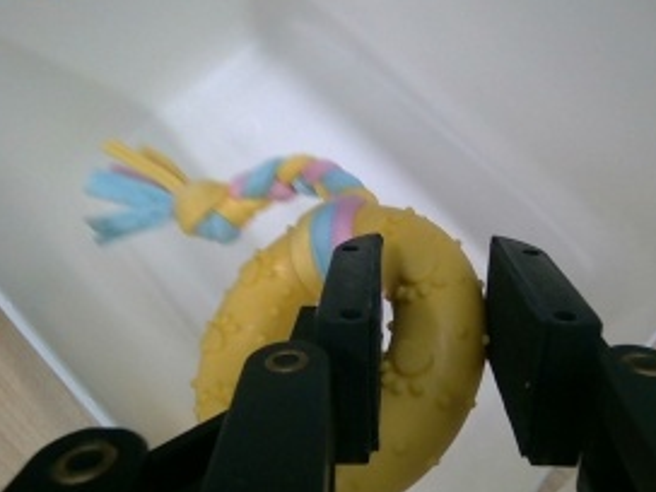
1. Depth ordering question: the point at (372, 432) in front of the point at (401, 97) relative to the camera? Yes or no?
Yes.
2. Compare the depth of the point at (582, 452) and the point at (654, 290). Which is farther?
The point at (654, 290).
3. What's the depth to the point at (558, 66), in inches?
~7.7 inches.
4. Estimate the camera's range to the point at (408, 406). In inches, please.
~3.6 inches.
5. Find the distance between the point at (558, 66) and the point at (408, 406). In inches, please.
~6.4 inches.
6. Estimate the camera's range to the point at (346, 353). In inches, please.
~2.9 inches.
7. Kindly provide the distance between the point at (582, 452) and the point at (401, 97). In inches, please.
~9.3 inches.
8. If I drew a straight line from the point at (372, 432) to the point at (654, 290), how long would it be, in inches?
~7.6 inches.
